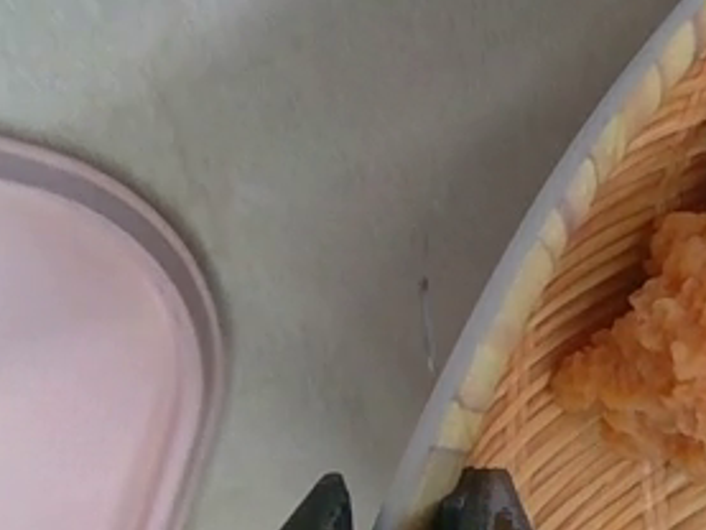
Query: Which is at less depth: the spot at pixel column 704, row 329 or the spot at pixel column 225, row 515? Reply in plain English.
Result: In this photo, of the spot at pixel column 704, row 329 and the spot at pixel column 225, row 515, the one closer to the camera is the spot at pixel column 704, row 329.
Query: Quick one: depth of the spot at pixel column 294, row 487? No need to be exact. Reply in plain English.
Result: In camera coordinates, the spot at pixel column 294, row 487 has a depth of 21 cm.
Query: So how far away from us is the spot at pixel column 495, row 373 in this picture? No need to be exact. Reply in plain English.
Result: The spot at pixel column 495, row 373 has a depth from the camera of 13 cm.
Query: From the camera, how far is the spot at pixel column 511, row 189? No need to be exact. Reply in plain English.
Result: Relative to the camera, the spot at pixel column 511, row 189 sits at a depth of 20 cm.
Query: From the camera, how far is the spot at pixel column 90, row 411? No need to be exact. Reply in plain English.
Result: The camera is separated from the spot at pixel column 90, row 411 by 19 cm.
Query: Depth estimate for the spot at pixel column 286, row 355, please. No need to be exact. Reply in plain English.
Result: The spot at pixel column 286, row 355 is at a depth of 20 cm.
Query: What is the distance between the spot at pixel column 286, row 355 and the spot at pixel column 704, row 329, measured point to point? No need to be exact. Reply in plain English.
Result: The spot at pixel column 286, row 355 and the spot at pixel column 704, row 329 are 8 cm apart.
